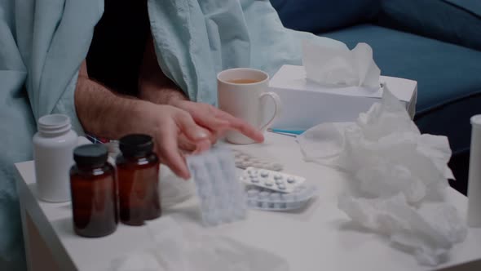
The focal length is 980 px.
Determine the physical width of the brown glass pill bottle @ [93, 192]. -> I'd estimate 5.0 centimetres.
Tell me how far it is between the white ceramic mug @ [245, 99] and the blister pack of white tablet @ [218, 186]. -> Estimated: 23.3 centimetres.
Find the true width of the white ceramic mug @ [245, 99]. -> Maybe 8.2 centimetres.
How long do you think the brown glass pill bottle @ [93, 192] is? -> About 10.2 centimetres, I think.
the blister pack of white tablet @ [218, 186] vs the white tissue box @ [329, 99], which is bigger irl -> Probably the white tissue box.
